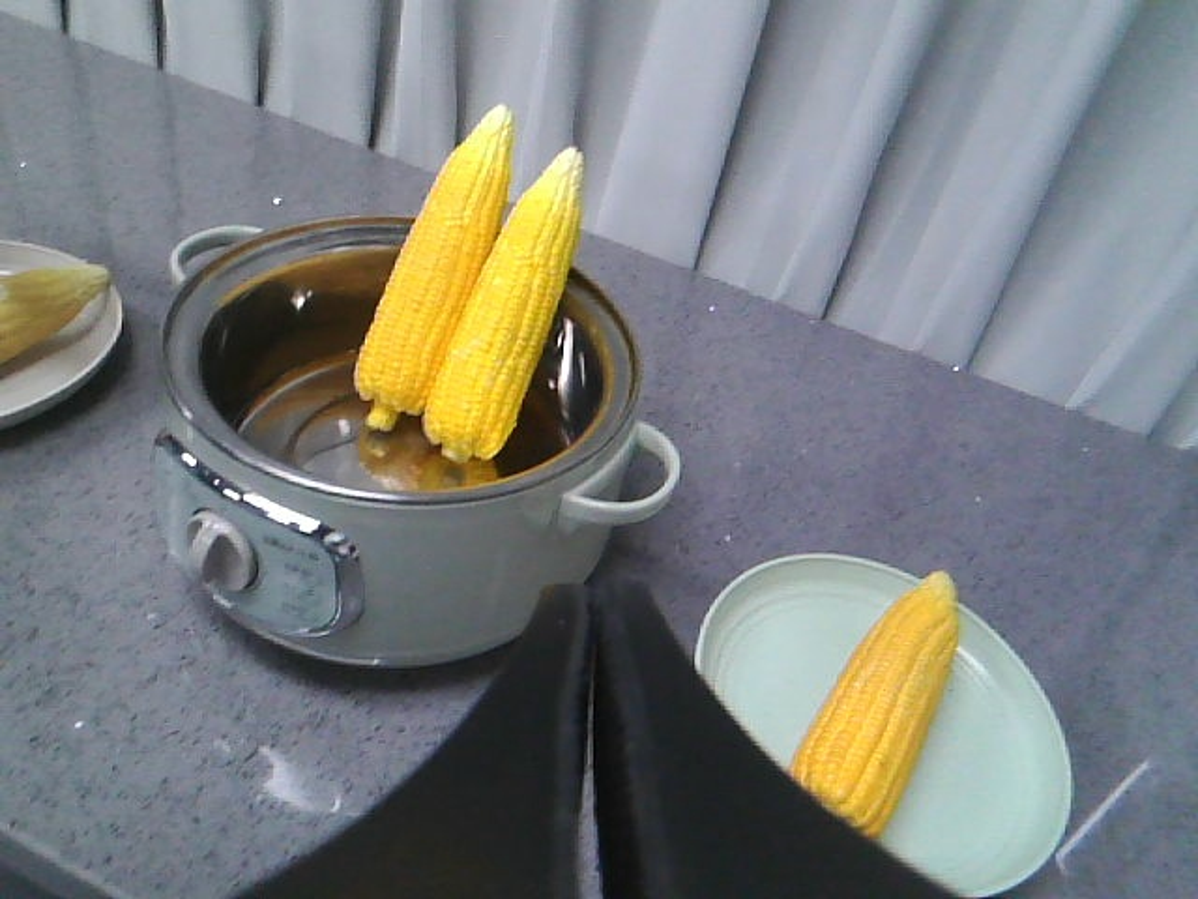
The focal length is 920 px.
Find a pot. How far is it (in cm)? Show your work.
Location: (356, 547)
Endpoints: (165, 425), (681, 464)
Apparent size = sqrt((681 - 165)^2 + (464 - 425)^2) = 517 px
Real size ≈ 23.5 cm
Depth = focal length * real size / apparent size = 920 * 23.5 / 517 = 41.8 cm
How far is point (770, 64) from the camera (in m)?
0.728
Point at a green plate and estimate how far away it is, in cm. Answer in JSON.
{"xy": [979, 819], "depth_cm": 46.3}
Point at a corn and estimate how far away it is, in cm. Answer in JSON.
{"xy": [863, 744], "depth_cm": 43.5}
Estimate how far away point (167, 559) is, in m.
0.504
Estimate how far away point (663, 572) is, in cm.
56.2
